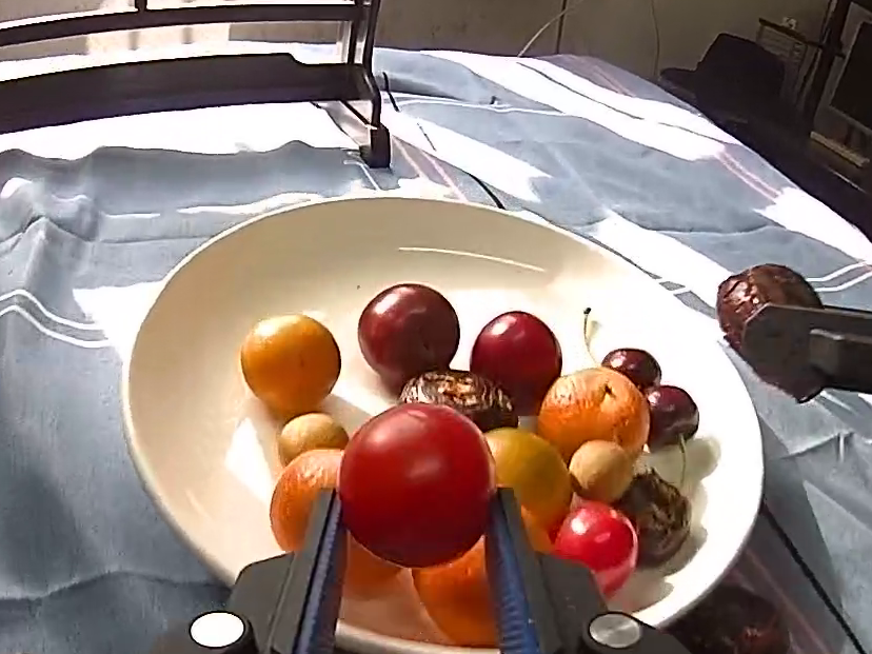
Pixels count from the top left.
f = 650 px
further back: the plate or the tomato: plate
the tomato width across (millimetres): 28
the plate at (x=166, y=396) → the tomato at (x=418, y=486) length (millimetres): 150
